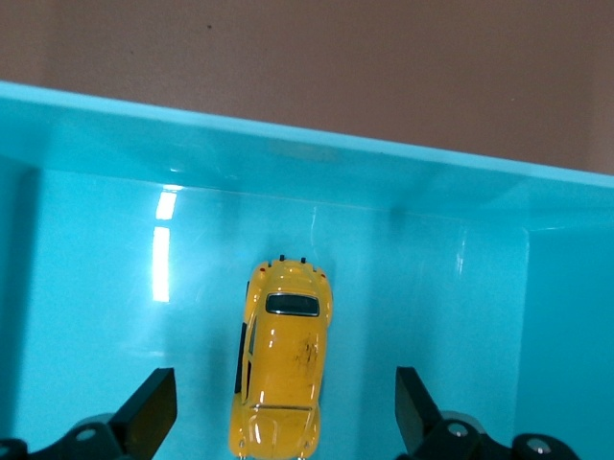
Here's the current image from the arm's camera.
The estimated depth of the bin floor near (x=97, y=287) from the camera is 8 inches.
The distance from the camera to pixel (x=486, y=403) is 9 inches.
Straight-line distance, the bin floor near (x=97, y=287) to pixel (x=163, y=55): 5 inches.
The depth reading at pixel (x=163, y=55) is 8 inches.
